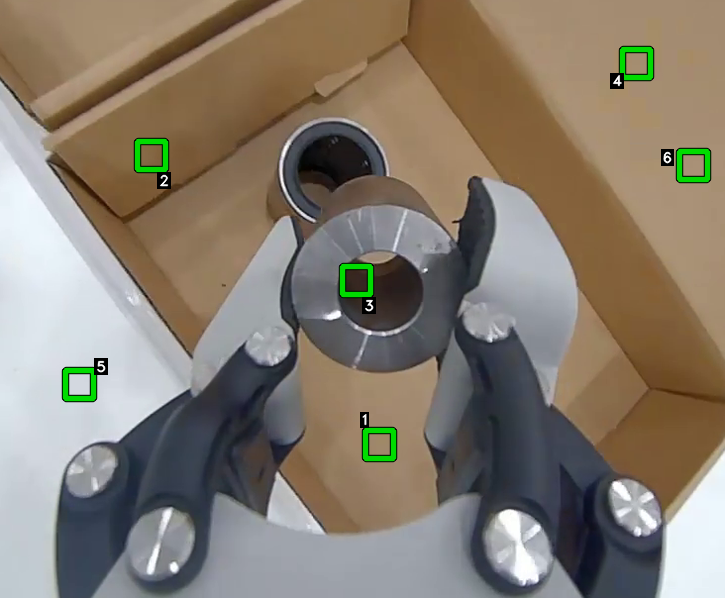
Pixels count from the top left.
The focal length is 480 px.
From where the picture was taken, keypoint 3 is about 12.2 cm away.
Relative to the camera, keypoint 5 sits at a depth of 24.9 cm.
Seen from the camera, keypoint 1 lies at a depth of 28.5 cm.
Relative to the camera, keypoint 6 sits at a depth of 22.1 cm.
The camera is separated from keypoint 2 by 21.9 cm.
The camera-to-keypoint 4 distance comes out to 21.0 cm.
